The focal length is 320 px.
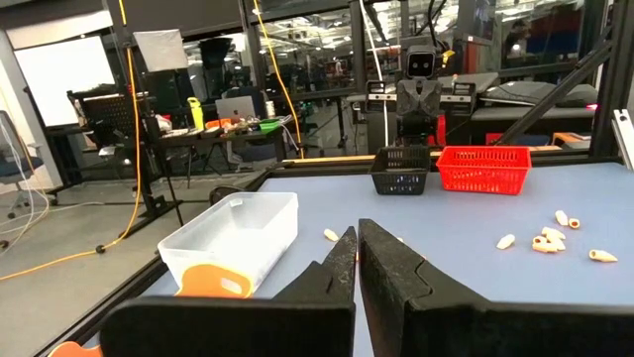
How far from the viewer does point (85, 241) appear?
2680 mm

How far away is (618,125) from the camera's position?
0.59m

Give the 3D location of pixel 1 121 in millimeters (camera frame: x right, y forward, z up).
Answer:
(-3475, 3474, 653)

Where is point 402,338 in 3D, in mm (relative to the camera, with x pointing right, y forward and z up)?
(16, 63, -31)

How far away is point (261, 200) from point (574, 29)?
3.45 m

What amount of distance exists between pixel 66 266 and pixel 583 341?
3.01 meters

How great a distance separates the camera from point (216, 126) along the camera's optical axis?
7.659 feet

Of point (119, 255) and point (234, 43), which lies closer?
point (119, 255)

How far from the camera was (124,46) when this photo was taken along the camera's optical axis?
3.29 meters

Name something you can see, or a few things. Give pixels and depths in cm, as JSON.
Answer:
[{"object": "red bin", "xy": [486, 174], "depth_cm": 55.3}]

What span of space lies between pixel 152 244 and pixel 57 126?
8.894 feet

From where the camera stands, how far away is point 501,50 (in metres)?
2.98

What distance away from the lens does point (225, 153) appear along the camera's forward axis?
3.54m

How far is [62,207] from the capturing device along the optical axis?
11.816 feet

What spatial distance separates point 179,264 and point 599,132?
0.78 m

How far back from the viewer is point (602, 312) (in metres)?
0.03

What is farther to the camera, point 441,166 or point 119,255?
point 119,255

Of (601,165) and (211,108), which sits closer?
(601,165)
